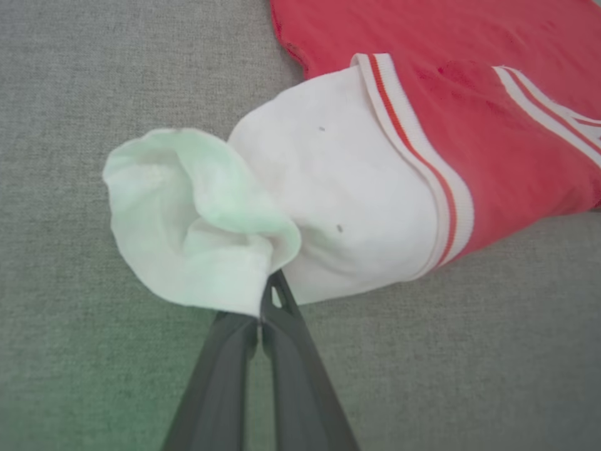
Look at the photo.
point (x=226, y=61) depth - 0.144 metres
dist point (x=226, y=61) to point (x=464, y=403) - 0.180 metres
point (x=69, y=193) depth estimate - 0.109 metres
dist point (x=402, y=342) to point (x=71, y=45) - 0.196 metres
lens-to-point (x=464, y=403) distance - 0.127 metres
